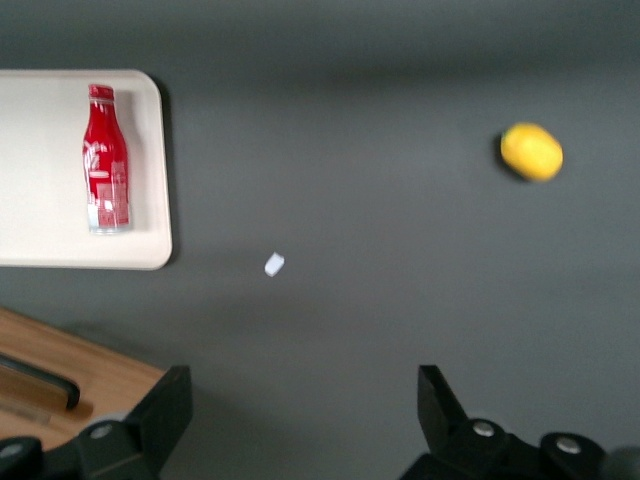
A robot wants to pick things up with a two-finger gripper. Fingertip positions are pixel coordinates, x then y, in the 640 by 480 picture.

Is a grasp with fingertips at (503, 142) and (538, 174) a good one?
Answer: No

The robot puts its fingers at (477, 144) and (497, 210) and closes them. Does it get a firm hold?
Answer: No

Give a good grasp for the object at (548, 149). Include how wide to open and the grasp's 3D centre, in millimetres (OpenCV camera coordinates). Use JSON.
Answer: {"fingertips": [[506, 174], [548, 130]], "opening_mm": 73, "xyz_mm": [257, -112, 485]}

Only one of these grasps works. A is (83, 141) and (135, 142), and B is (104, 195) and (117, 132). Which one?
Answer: A

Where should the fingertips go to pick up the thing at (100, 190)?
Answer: [[79, 159], [142, 168]]

